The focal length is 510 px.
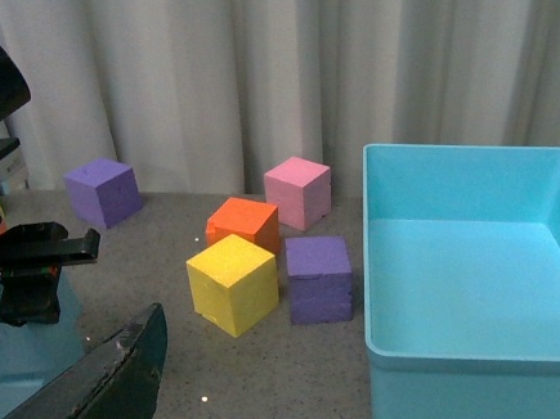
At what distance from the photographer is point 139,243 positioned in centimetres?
62.2

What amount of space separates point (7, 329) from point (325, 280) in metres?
0.246

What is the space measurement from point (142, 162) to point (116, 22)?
0.187m

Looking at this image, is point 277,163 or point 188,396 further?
point 277,163

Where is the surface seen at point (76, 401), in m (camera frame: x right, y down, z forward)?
(-0.028, 0.027, 0.074)

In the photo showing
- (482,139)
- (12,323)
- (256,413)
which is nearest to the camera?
(12,323)

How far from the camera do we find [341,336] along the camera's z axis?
1.543 ft

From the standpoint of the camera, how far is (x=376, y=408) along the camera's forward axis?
36.0 centimetres

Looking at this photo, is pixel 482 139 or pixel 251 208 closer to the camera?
pixel 251 208

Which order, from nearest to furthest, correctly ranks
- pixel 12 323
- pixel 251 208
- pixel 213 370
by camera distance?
1. pixel 12 323
2. pixel 213 370
3. pixel 251 208

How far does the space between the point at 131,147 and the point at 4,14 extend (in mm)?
211

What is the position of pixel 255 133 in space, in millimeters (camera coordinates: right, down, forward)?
(-32, -106, 710)

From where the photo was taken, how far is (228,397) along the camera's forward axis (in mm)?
422

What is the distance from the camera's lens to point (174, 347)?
474 mm

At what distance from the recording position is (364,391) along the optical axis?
41.5 centimetres

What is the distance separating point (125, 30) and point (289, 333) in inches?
16.45

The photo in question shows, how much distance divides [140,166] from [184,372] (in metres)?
0.365

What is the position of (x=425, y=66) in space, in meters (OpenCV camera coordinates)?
(0.189, -0.186, 0.648)

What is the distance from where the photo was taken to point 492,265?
1.790ft

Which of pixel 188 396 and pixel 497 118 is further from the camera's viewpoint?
pixel 497 118

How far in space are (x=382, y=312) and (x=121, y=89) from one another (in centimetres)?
44.1

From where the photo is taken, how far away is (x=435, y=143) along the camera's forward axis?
0.712 metres

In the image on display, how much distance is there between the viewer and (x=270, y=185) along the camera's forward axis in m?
0.636
